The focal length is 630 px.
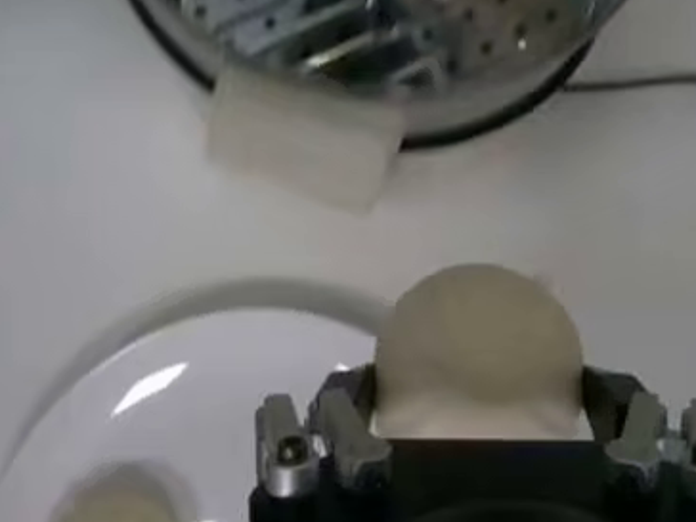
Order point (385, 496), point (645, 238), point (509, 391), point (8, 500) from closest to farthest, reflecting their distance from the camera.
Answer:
point (385, 496) < point (509, 391) < point (8, 500) < point (645, 238)

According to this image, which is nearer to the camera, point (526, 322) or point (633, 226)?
point (526, 322)

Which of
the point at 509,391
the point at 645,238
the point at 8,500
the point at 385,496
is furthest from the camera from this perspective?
the point at 645,238

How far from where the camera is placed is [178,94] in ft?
1.687

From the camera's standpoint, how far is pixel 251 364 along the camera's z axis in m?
0.464

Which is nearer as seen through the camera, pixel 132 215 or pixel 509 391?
pixel 509 391

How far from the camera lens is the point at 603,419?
0.191m

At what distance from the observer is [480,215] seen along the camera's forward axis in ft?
1.655

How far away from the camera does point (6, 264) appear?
1.600ft

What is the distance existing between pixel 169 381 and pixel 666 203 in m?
0.423

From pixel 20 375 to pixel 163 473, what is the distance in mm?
120

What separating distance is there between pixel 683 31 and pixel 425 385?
1.678ft

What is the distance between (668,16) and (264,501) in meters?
0.590

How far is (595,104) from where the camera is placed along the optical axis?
1.730ft

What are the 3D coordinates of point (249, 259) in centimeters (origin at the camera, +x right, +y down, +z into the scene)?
(-7.2, -0.2, 49.1)

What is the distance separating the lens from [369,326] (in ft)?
1.593

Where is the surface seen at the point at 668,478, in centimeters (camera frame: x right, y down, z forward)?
(7.8, 5.3, 14.4)

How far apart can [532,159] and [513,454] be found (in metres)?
0.401

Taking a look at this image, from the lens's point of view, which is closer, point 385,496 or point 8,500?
point 385,496

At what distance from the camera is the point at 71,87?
51.3 cm

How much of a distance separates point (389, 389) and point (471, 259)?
302 millimetres

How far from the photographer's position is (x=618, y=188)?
51.3 cm

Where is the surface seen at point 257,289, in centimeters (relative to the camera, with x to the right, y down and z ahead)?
(-6.6, 2.1, 48.8)
